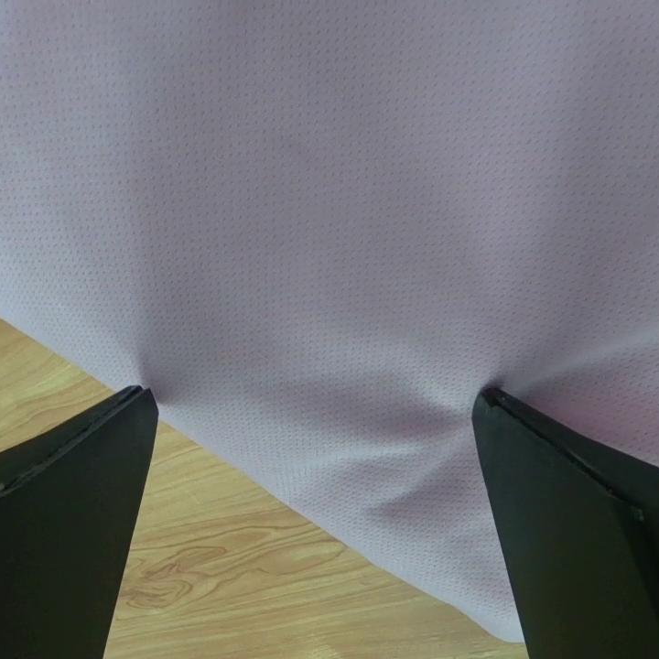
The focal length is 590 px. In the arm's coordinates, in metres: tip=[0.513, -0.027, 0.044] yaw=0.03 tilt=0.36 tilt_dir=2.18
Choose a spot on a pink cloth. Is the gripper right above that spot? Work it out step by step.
Pink cloth: at (423, 207)
Spot straight below the gripper: (315, 380)
Offset right in the picture: about 0.022 m
Offset up in the picture: about 0.046 m
Picture right, in the arm's axes = (cos(yaw), sin(yaw)) = (cos(0.03), sin(0.03)) = (1.000, 0.030)
Picture up, in the arm's axes = (-sin(yaw), cos(yaw)) = (-0.030, 1.000)
Move = offset right * picture right + offset up * picture up = 0.022 * (1.000, 0.030) + 0.046 * (-0.030, 1.000) = (0.021, 0.047) m
Target = tip + move = (0.513, -0.027) + (0.021, 0.047) = (0.534, 0.020) m
Length of the move = sqrt(0.021^2 + 0.047^2) = 0.051 m
Lined up (within 0.02 m)? 0.051 >= 0.02, so no
